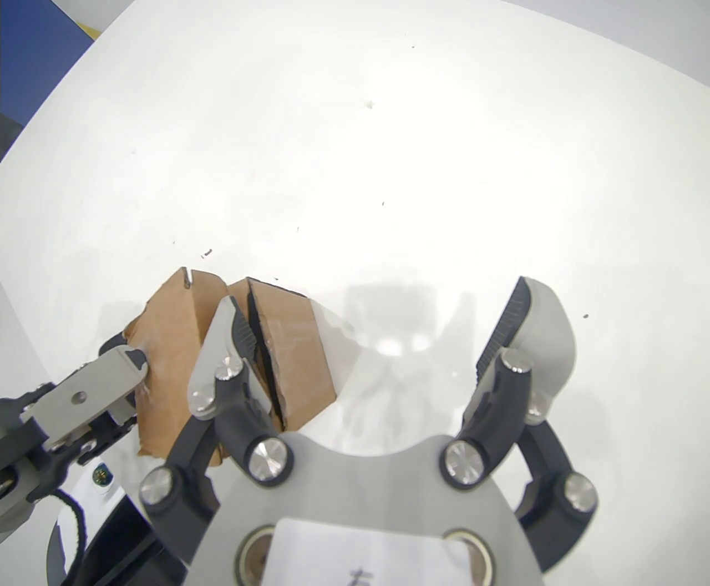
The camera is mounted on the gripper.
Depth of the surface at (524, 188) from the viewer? About 20.9 cm.
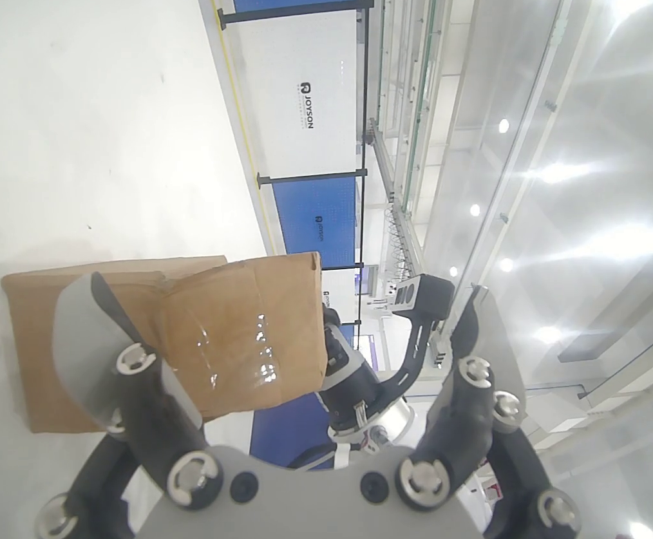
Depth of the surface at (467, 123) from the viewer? About 537.3 cm.
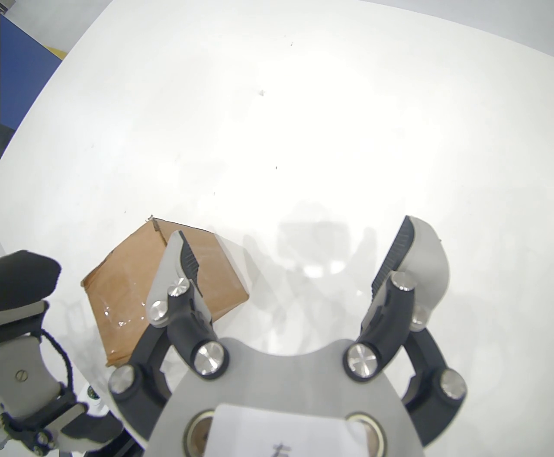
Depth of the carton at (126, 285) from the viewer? About 13.1 cm.
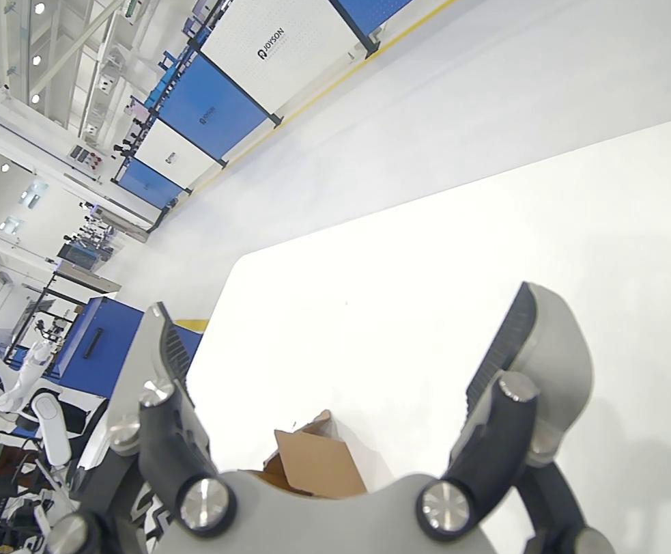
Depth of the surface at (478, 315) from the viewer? About 38.5 cm.
